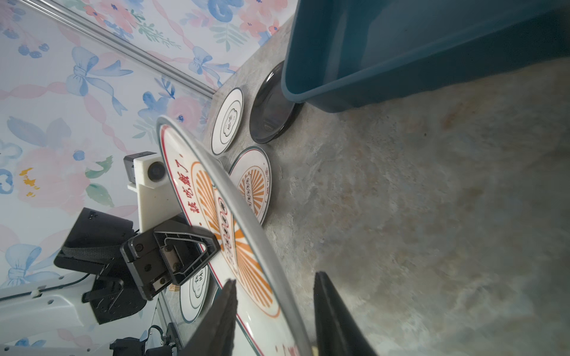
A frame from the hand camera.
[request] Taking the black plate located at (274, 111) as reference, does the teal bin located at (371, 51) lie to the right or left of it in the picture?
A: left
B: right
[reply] B
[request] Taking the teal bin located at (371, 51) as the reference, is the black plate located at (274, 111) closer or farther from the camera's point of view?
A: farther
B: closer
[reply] A
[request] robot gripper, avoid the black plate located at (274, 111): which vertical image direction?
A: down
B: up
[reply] A
